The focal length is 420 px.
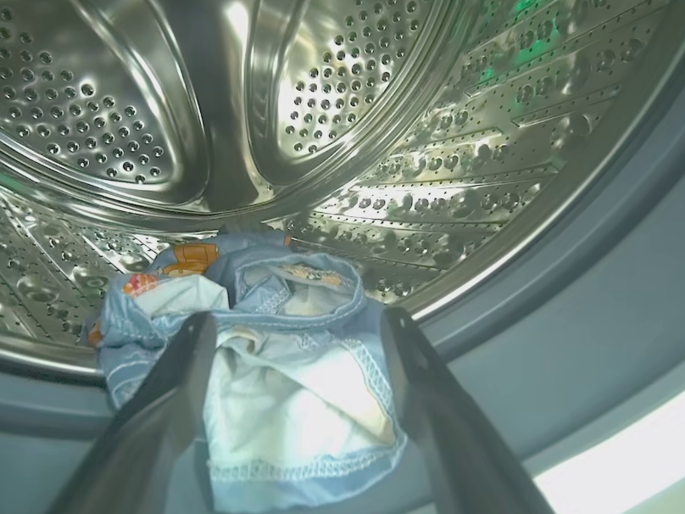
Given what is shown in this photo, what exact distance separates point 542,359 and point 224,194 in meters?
0.323

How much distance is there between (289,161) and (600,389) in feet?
1.071

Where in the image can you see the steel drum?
(48,102)

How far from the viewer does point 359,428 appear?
148mm

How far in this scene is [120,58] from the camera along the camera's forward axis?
0.315 m

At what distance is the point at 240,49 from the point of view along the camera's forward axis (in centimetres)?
33.0

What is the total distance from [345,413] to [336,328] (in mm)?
34

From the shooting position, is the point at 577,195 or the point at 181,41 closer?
the point at 577,195

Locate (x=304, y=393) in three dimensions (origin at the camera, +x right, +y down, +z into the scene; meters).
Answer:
(-0.013, 0.048, 0.146)

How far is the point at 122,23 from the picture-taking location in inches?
11.77

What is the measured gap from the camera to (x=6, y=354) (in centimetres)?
13.4

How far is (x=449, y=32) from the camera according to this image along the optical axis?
380 millimetres

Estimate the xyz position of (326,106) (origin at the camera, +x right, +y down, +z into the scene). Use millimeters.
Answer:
(-15, -143, 396)

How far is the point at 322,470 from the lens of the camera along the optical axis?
142 millimetres

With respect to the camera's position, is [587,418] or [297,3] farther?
[297,3]

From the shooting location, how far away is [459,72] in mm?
384

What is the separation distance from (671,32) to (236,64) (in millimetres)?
284

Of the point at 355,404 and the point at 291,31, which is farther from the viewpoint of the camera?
the point at 291,31
